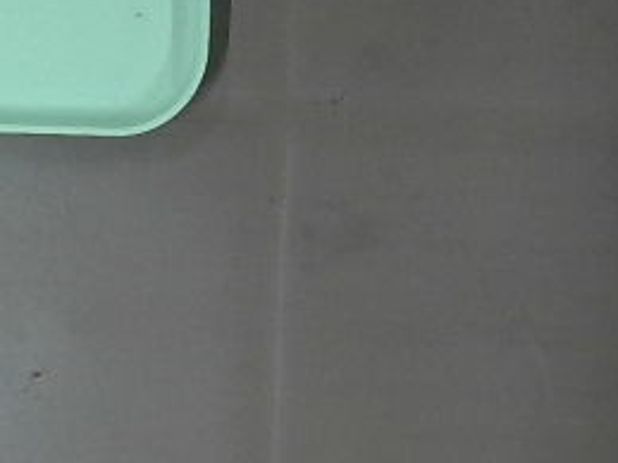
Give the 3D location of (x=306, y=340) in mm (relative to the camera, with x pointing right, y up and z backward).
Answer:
(-1, -43, -439)

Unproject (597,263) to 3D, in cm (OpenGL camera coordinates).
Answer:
(11.3, -1.3, -44.2)

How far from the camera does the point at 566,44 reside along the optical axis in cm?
42.9

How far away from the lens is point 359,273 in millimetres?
436

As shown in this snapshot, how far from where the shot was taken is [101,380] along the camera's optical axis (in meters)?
0.435

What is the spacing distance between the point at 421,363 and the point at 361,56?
4.84 inches

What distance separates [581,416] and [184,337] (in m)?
0.163

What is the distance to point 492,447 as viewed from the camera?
1.479 feet

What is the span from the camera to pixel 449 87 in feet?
1.405

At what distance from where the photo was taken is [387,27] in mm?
423

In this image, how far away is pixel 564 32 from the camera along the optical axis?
0.428 m

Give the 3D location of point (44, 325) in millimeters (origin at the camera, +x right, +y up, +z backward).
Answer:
(-104, -37, -430)

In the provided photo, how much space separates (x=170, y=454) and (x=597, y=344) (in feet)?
0.578

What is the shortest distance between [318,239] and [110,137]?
0.293 feet

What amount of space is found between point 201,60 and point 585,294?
6.91 inches

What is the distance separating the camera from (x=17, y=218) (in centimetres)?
42.3

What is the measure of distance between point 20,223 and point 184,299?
7.0 cm

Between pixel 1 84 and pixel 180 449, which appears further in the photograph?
pixel 180 449

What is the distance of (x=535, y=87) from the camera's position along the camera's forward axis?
0.431 metres
